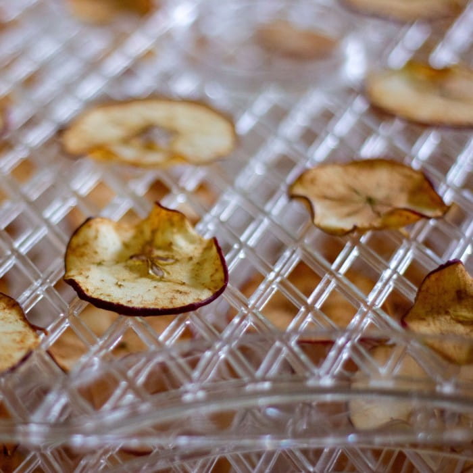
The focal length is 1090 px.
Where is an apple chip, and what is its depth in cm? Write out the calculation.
Location: (151, 134)
Edges: (63, 134), (234, 134)
Apparent size = 234 − 63 = 171 px
True size ≈ 6.1 cm
Distance from the camera = focal length × true size / apparent size = 1090 × 6.1 / 171 = 38.9 cm
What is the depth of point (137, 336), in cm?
32.8
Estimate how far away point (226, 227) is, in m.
0.363
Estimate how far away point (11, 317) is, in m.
0.324
